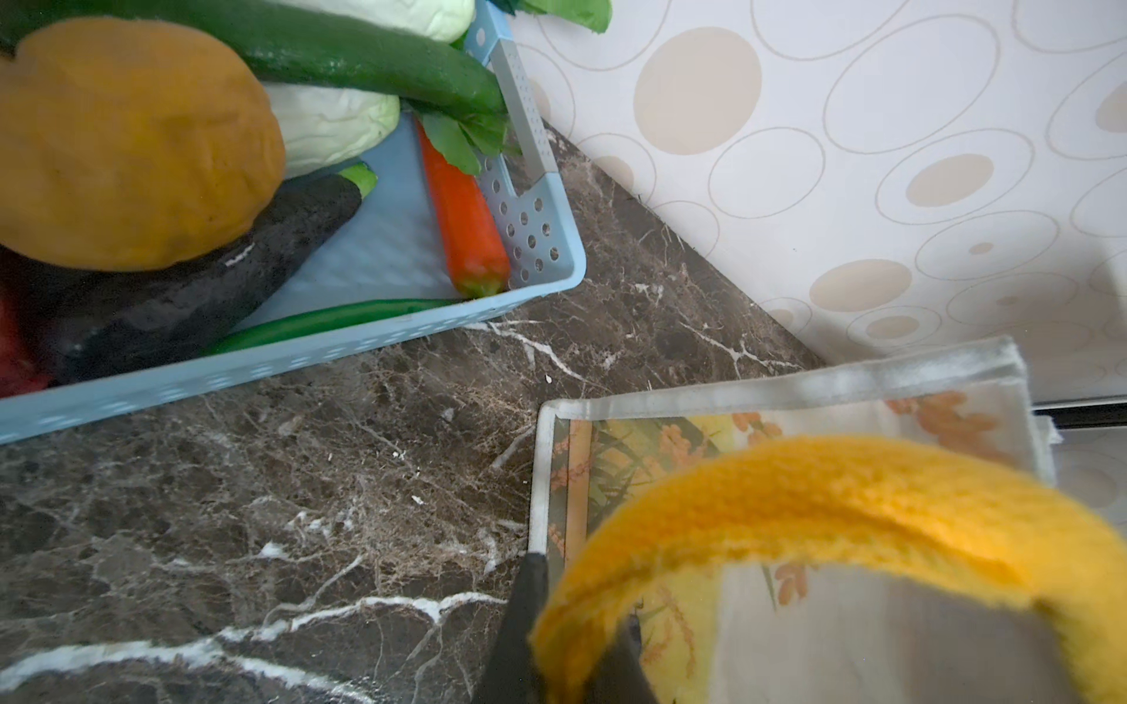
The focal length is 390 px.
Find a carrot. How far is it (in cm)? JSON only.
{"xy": [475, 255], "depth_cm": 23.6}
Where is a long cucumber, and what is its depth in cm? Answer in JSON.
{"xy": [295, 45], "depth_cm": 16.9}
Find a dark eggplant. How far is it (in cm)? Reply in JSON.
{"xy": [135, 321], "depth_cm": 13.6}
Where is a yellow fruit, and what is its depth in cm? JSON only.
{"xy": [142, 152], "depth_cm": 11.7}
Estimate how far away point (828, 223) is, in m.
0.430
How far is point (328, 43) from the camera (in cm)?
17.7
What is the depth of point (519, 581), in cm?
8.2
